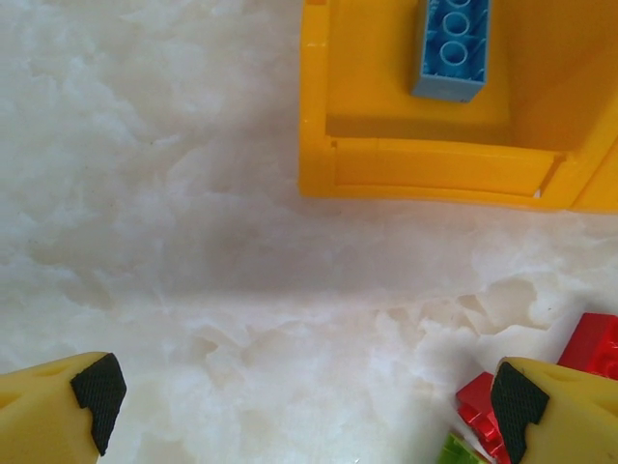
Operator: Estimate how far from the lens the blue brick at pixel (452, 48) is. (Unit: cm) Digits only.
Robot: 18.6
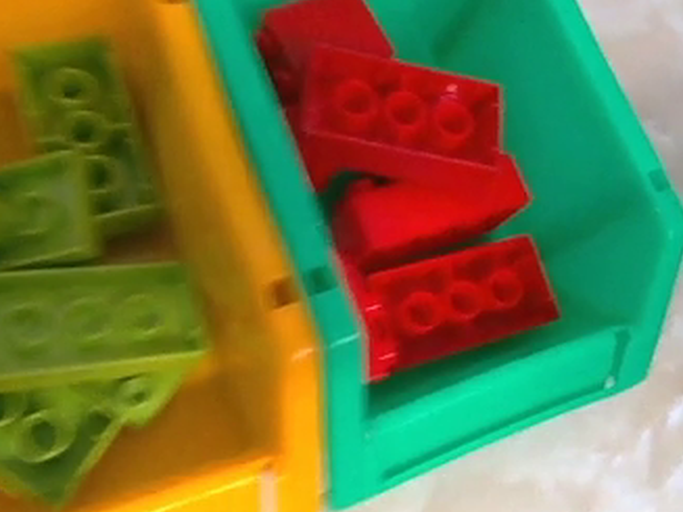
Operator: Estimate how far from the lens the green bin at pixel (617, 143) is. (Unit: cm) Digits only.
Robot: 24.9
